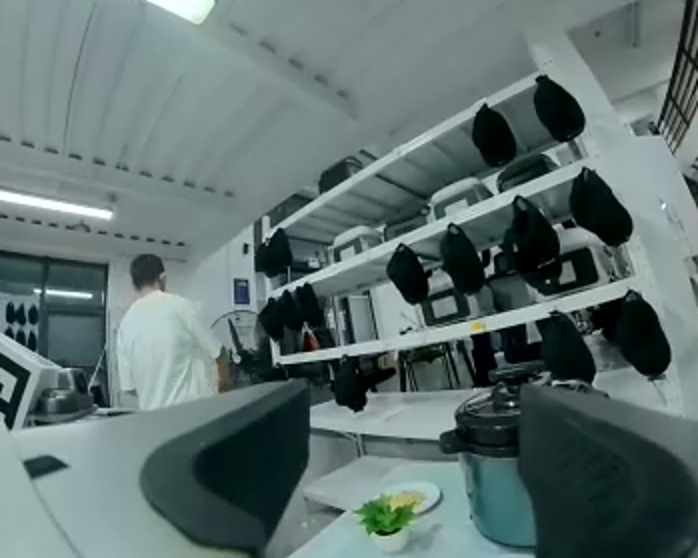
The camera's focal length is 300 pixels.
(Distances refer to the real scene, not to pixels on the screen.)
(1) What's the as-the-crow-flies distance from pixel (171, 153) to pixel (675, 263)?
Solution: about 366 cm
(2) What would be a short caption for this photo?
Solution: Gripper in a workshop with shelves
(3) what is distance of pixel (221, 205) to the camera
Solution: about 352 cm
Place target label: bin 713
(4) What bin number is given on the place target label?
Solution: 713
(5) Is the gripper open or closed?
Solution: The gripper is open.
(6) Is pixel (321, 109) or the cooker at (491, 485) the nearer one?
Solution: the cooker at (491, 485)
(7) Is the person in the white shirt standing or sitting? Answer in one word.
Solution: Standing
